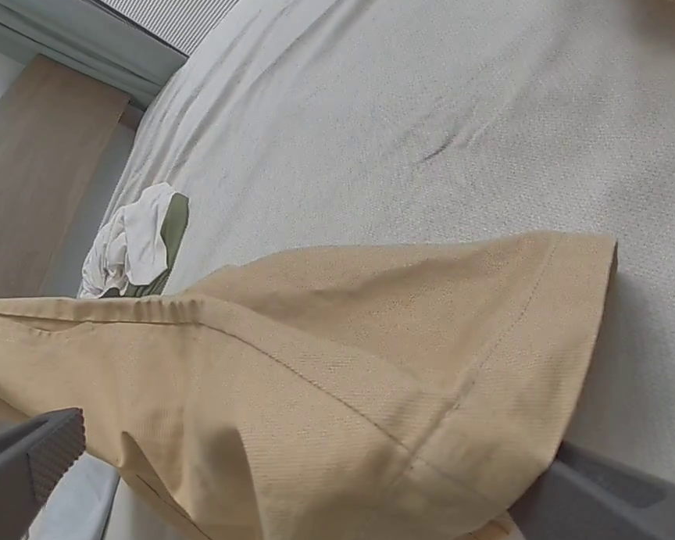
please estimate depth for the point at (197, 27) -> Maybe 115.8 cm.
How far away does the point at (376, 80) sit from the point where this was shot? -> The depth is 31.6 cm.
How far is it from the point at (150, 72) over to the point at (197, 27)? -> Close to 22.9 cm.
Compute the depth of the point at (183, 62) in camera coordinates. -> Roughly 120.8 cm.
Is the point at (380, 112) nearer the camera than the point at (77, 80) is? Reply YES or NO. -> YES
